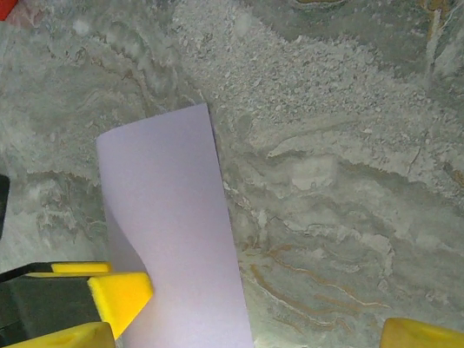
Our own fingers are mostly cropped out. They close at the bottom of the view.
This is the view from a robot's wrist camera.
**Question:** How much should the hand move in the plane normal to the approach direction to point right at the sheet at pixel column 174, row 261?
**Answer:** 4.7 cm left, 5.5 cm down

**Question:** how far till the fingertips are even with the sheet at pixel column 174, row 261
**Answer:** about 11.8 cm

